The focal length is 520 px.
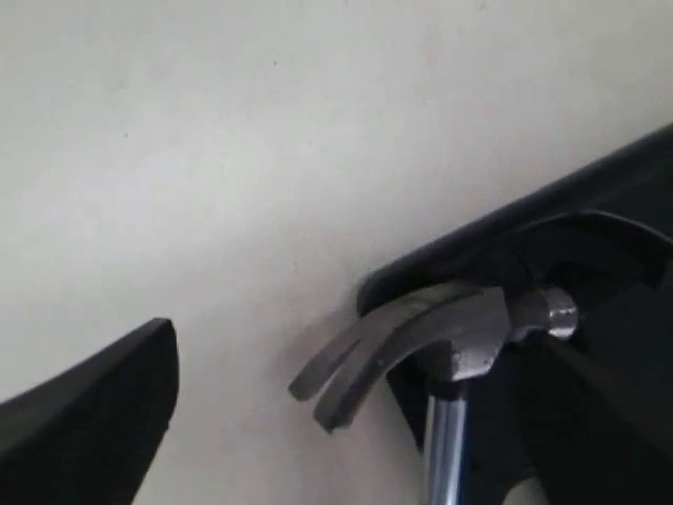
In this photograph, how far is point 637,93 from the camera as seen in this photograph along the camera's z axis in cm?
23.1

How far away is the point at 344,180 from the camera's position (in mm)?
208

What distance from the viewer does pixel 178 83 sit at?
19.8cm

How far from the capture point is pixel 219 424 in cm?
19.8

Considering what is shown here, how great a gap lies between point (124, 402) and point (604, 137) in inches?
8.56

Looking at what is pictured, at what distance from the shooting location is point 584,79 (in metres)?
0.227

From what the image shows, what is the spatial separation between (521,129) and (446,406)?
0.119 m

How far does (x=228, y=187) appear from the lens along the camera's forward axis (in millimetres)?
201

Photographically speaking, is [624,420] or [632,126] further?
[632,126]

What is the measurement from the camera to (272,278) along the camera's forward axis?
0.203 metres

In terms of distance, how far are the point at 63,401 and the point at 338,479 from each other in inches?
6.00

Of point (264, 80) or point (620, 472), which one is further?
point (264, 80)

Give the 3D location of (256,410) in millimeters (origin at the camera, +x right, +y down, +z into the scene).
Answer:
(-31, 69, 201)

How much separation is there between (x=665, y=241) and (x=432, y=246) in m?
0.091

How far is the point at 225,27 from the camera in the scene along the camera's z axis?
7.92 inches

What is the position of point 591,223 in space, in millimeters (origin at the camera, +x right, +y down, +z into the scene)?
(102, -4, 208)

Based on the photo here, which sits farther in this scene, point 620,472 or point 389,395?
point 389,395

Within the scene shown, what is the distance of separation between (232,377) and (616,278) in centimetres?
15.4

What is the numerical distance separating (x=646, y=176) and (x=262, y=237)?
154mm

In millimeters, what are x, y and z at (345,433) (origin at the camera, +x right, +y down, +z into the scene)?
(4, 80, 208)

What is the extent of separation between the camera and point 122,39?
0.195 meters
